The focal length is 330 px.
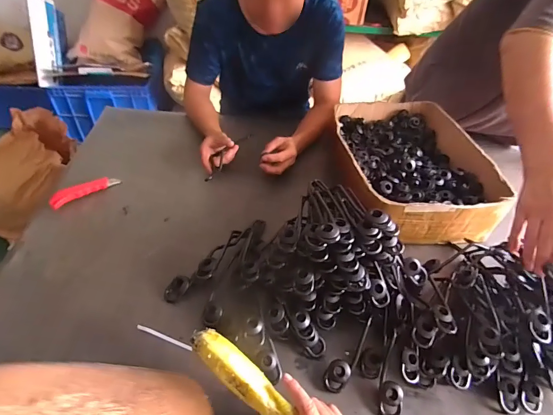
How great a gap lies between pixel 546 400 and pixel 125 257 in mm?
754

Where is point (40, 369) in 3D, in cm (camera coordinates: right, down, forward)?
(-31.0, 21.2, 43.2)

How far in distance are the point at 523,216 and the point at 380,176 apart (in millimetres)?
301

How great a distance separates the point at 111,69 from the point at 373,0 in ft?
5.26

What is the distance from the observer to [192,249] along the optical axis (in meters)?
0.68

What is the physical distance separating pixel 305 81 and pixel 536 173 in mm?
682

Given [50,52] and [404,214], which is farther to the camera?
[50,52]

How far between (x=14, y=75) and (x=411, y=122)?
232.2 cm

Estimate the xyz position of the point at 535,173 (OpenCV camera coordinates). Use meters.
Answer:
(0.429, -0.057, 0.548)

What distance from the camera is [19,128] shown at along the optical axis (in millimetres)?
1235

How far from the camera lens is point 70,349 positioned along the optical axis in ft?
1.68

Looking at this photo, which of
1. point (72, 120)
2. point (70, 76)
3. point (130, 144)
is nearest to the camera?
point (130, 144)

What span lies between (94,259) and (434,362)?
0.62m

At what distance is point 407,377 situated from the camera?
50.6cm

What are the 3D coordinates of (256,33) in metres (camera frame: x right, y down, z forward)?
(-0.055, -0.482, 0.917)

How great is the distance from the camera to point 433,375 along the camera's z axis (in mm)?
520

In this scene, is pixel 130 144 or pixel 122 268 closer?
pixel 122 268

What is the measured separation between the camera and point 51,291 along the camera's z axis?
56.1 centimetres

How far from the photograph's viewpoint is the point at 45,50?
1795 millimetres

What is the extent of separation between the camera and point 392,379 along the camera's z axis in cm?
51.9

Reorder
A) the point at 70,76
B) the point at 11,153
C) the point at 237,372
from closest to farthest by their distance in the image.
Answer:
the point at 237,372
the point at 11,153
the point at 70,76

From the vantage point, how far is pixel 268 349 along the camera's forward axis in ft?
1.72

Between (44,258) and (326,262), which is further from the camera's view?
(44,258)
